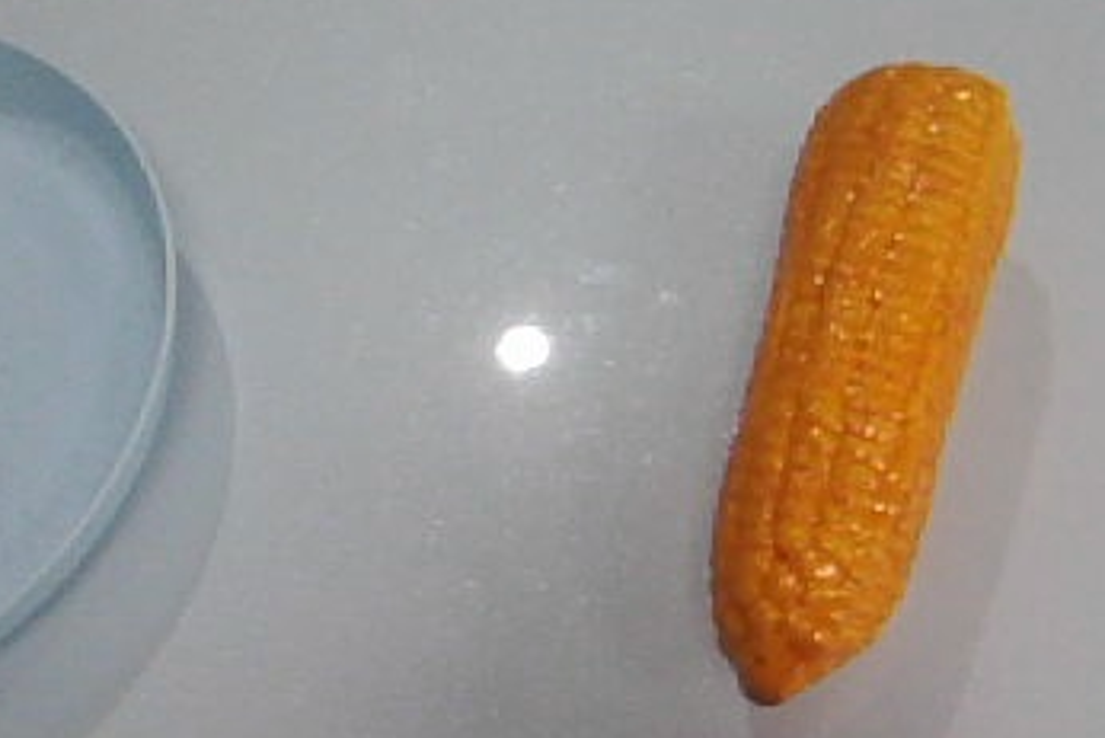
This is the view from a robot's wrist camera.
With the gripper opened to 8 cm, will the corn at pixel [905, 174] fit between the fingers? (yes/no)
yes
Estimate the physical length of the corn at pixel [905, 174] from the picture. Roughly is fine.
around 13 cm
